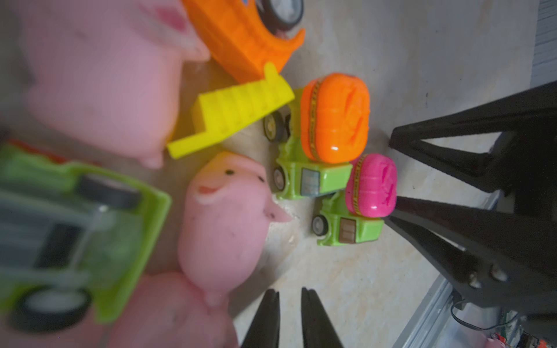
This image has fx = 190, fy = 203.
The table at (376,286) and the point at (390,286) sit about 2.6 centimetres from each other.
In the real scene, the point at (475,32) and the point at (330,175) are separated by 25.9 centimetres, point to point.
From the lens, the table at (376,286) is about 16.0 centimetres away.
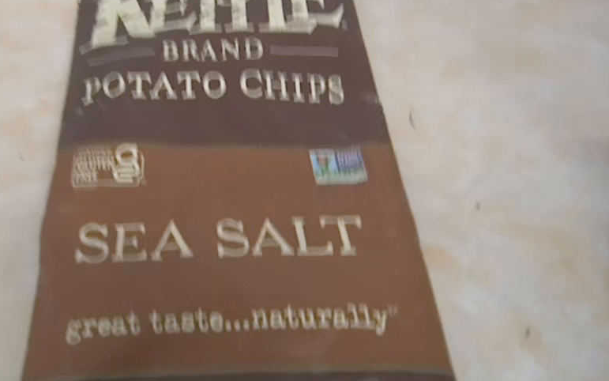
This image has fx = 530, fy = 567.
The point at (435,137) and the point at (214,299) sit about 13.5 centimetres from each other.
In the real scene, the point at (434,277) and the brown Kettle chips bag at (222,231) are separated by 8.8 centimetres, point to point.
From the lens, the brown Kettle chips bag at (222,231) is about 21.6 centimetres away.
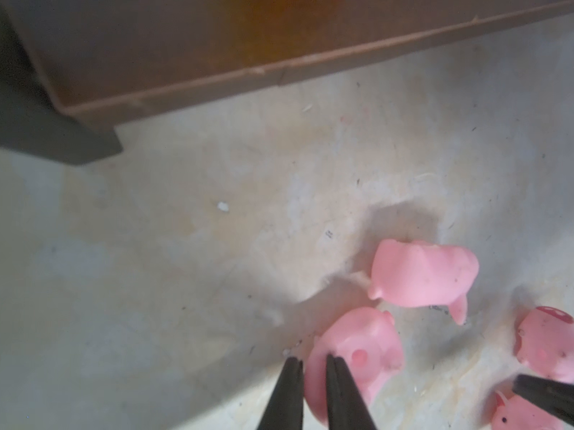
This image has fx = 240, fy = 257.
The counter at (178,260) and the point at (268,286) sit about 3.5 centimetres from each other.
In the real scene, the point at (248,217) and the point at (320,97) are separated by 5.3 centimetres, point to point.
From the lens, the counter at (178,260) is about 8.8 centimetres away.
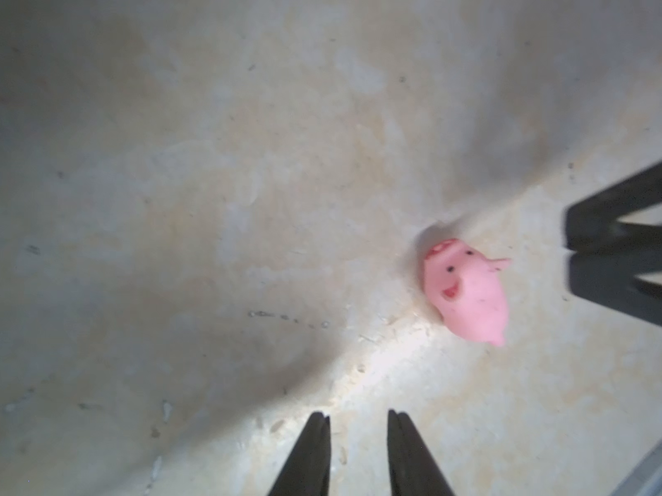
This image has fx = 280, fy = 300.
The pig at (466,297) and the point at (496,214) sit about 5.8 centimetres from each other.
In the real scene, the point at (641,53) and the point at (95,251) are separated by 30.5 centimetres, point to point.
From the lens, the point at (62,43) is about 10.3 centimetres away.
